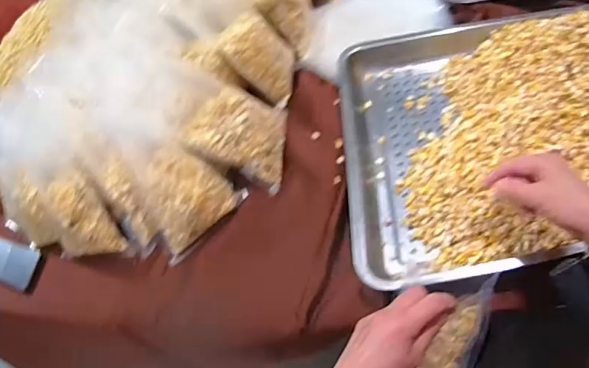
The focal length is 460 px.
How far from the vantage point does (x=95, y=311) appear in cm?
60.7

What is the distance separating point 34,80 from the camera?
2.196ft

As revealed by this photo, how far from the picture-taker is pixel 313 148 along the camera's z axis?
664 millimetres

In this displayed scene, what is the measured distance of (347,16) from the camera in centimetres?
81.6

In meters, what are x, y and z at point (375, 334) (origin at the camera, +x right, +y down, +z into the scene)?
(0.070, 0.132, 0.382)

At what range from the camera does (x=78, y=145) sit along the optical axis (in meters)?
0.636

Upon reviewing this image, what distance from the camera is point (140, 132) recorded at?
0.627m

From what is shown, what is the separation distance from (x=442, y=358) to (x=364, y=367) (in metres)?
0.149

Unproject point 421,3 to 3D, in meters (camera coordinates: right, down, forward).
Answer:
(0.237, -0.331, 0.777)

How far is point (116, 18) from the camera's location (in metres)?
0.719

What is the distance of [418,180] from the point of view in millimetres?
569

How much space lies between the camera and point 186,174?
0.605 metres

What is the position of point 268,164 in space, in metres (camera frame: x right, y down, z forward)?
(-0.036, -0.028, 0.636)
